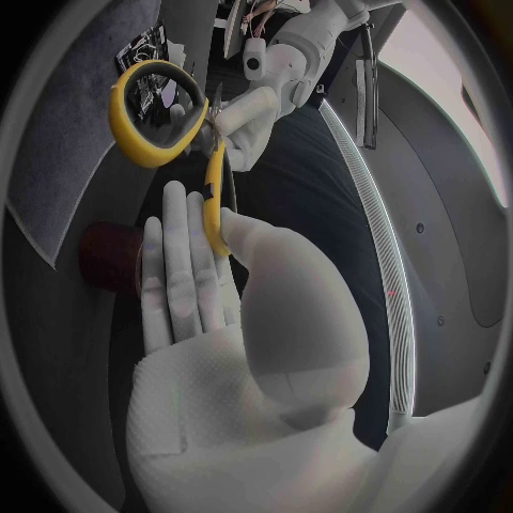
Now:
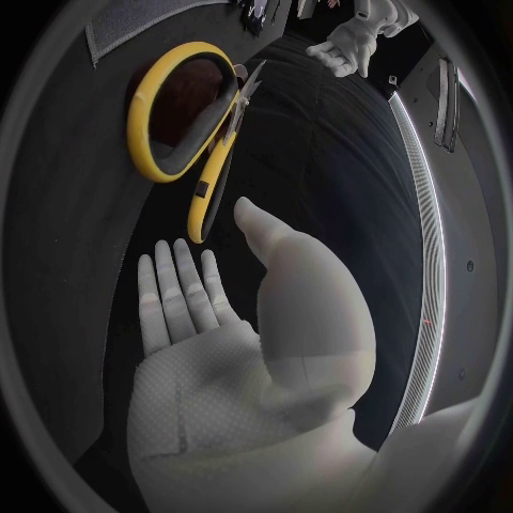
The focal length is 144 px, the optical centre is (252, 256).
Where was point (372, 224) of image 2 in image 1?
[315, 238]
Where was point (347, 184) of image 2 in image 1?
[285, 211]
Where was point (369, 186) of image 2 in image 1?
[306, 203]
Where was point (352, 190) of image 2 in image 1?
[290, 215]
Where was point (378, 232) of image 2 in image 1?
[323, 241]
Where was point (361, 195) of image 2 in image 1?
[300, 215]
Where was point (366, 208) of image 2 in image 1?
[306, 226]
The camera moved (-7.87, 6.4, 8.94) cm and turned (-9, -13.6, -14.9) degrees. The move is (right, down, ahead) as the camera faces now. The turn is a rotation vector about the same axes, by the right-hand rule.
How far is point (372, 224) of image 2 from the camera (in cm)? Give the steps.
Match in image 1: (315, 238)
Lens distortion: too large to triangulate
Estimated depth ≈ 71.8 cm
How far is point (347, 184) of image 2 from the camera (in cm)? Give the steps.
Match in image 1: (285, 211)
Lens distortion: too large to triangulate
Estimated depth ≈ 71.2 cm
